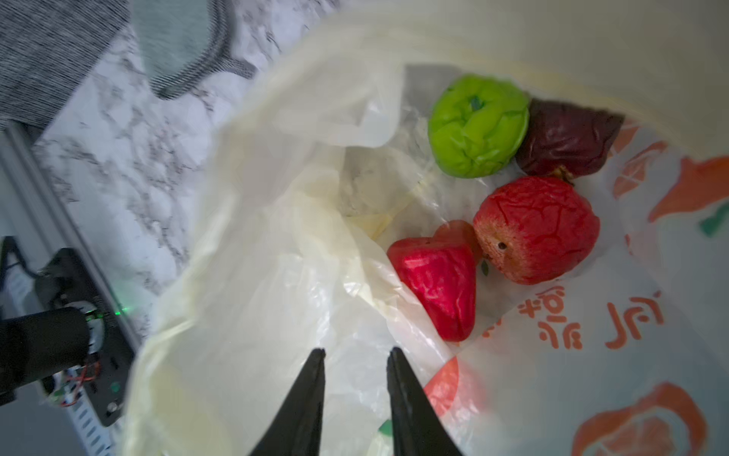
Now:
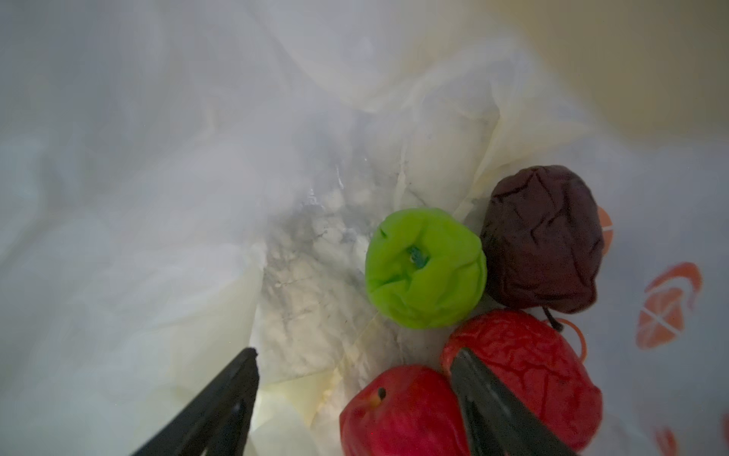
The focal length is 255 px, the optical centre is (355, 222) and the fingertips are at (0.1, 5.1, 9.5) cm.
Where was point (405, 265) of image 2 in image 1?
[464, 111]
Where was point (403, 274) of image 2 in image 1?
[461, 118]
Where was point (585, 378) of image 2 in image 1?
[588, 209]
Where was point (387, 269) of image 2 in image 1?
[450, 112]
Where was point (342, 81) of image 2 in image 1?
out of view
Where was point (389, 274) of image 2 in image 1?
[452, 116]
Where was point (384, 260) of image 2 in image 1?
[450, 104]
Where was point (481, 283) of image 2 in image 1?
[517, 133]
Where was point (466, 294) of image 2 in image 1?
[506, 138]
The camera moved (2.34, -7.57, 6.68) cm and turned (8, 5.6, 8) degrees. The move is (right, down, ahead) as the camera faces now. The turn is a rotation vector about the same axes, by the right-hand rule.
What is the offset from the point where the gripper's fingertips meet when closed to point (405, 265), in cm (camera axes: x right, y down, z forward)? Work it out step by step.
In image 1: (464, 111)
Lens distortion: small, but non-square pixels can throw off triangulation
Depth: about 13.2 cm
Right of the camera = (x - centre x) * depth / focal length = (405 - 355) * 13.2 / 255 = 2.6 cm
Down from the camera = (y - centre y) * depth / focal length = (265 - 222) * 13.2 / 255 = 2.2 cm
From the fingertips = (right, down, depth) - fingertips = (2.6, 2.2, 13.2) - (0.1, 5.1, 9.5) = (2.5, -2.9, 3.7) cm
Between the fingers? no
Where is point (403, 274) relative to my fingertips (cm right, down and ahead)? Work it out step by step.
In image 1: (461, 118)
Lens distortion: small, but non-square pixels can throw off triangulation
Depth: about 13.1 cm
Right of the camera: about 2.4 cm
Down from the camera: about 2.5 cm
From the fingertips = (right, down, depth) - fingertips = (2.4, 2.5, 13.1) - (0.1, 5.1, 9.5) = (2.3, -2.6, 3.6) cm
Between the fingers? no
